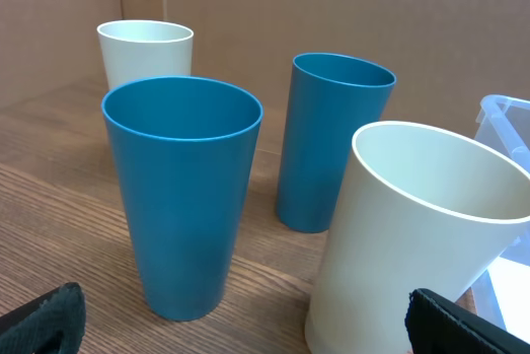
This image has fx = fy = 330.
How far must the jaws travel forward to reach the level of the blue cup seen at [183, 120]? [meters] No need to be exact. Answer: I'd say 0.16 meters.
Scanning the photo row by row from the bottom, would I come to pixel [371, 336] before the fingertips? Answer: Yes.
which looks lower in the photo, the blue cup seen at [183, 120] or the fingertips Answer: The fingertips are lower in the photo.
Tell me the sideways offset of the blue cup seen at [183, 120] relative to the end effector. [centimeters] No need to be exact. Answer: Maybe 5 centimeters left.
